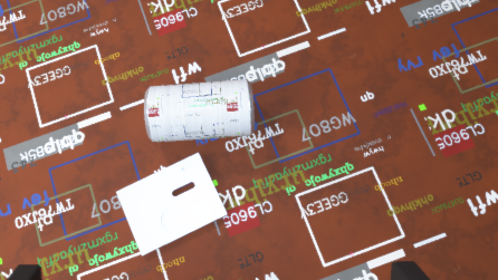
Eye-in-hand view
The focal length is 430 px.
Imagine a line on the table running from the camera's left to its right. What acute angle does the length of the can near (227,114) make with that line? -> Roughly 4 degrees.
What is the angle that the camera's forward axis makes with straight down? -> Roughly 10 degrees.
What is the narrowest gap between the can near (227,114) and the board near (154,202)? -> Roughly 1.8 centimetres.
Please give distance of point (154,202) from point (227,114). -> Roughly 13.8 centimetres.
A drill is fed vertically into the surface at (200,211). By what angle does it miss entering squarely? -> Roughly 0 degrees.
